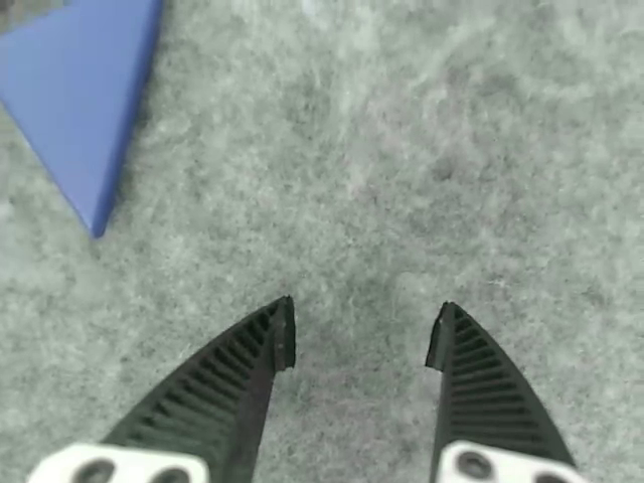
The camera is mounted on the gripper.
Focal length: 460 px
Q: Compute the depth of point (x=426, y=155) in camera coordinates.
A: Roughly 131 mm.
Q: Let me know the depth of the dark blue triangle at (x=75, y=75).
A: Roughly 106 mm.
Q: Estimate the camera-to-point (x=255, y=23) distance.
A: It's 121 mm away.
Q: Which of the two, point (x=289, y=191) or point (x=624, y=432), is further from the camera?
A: Point (x=624, y=432) is farther.
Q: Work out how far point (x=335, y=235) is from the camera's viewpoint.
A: 129 mm or so.
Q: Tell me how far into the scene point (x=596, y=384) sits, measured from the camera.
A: 147 mm from the camera.
